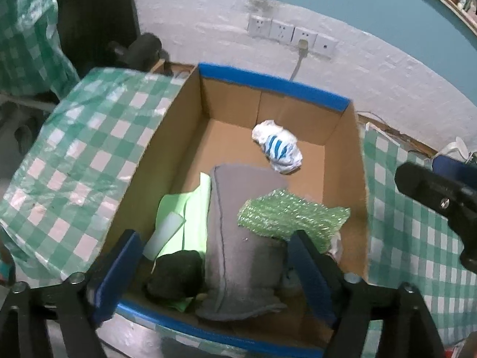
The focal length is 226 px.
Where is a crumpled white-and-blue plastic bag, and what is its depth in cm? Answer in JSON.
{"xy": [277, 146], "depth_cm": 29.2}
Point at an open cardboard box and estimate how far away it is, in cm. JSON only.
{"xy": [156, 158], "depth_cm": 24.6}
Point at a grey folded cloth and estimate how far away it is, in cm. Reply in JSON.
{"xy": [237, 236], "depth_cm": 24.2}
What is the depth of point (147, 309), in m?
0.159
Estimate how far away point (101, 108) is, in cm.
39.4
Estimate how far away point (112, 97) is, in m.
0.402
